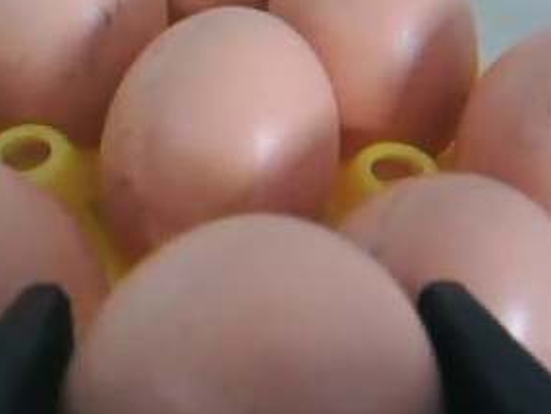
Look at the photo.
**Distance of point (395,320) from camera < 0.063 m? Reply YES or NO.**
NO.

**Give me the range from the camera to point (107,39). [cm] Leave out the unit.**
18.1

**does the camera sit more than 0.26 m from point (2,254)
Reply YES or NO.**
NO.

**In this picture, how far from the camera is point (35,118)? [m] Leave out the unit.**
0.184

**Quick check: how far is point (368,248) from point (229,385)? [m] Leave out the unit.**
0.049

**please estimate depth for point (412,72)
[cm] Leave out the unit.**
17.7

